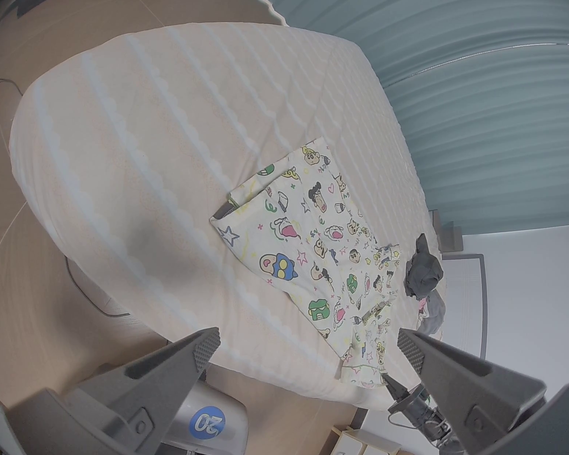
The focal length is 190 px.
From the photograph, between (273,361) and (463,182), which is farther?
(463,182)

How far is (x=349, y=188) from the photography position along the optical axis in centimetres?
47.5

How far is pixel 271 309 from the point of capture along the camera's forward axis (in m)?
0.28

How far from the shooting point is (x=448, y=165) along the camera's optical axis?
1198 millimetres

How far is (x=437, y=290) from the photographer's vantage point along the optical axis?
96.7cm

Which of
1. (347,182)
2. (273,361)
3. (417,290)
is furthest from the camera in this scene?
(417,290)

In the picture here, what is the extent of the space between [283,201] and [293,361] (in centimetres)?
28.1

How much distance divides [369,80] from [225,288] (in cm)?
115.6

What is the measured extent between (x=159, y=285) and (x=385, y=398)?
878 mm

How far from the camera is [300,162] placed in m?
0.36

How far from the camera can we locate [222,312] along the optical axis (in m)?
0.23

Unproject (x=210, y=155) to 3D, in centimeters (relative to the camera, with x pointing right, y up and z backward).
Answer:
(-10.3, 9.9, -24.8)

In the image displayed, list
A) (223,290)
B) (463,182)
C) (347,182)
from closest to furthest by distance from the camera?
1. (223,290)
2. (347,182)
3. (463,182)

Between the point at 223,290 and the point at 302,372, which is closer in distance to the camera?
the point at 223,290

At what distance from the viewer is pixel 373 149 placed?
25.21 inches

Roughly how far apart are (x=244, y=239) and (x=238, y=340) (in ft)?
0.48

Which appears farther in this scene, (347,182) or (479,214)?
(479,214)

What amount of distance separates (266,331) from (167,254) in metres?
0.18

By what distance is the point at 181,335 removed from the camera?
0.716 ft

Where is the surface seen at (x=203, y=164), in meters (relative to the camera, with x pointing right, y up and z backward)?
(-0.108, 0.084, -0.241)

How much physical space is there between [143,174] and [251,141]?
16.7cm

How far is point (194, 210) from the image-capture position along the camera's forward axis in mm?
227

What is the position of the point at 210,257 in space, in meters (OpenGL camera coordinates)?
(-0.093, -0.037, -0.233)
